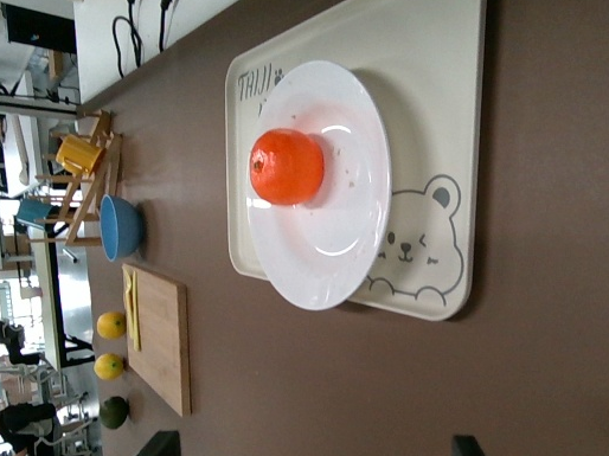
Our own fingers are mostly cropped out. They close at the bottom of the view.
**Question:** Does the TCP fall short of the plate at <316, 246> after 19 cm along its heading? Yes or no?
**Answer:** yes

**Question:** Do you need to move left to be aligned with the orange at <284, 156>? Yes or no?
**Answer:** yes

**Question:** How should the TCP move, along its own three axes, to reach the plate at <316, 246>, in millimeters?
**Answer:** Shift 21 mm to the left, 55 mm up and 324 mm forward.

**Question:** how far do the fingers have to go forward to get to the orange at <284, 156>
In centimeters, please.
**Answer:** Estimated 27 cm.

